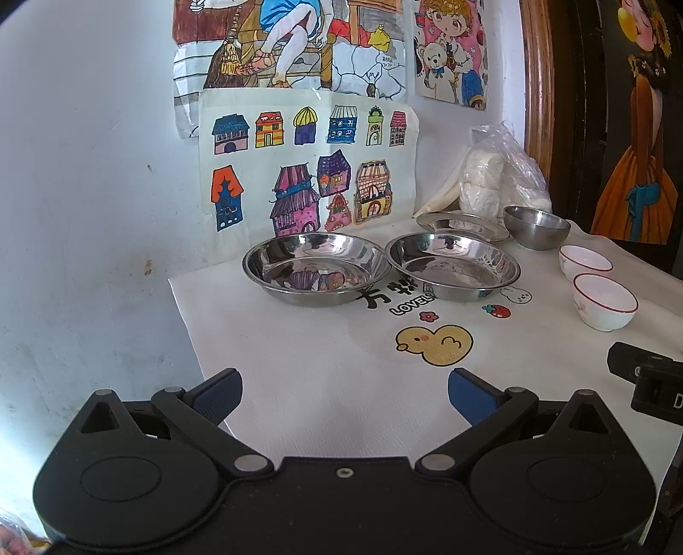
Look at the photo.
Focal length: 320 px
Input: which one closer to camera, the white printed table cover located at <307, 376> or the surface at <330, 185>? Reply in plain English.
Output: That would be the white printed table cover located at <307, 376>.
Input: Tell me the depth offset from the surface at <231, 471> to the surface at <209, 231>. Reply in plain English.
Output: by 32.5 centimeters
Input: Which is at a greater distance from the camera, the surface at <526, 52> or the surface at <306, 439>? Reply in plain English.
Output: The surface at <526, 52> sits farther back.
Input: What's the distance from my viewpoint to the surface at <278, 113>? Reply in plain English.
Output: It's 36.6 centimeters away.
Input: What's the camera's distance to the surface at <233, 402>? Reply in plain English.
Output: Depth: 11.9 centimeters.
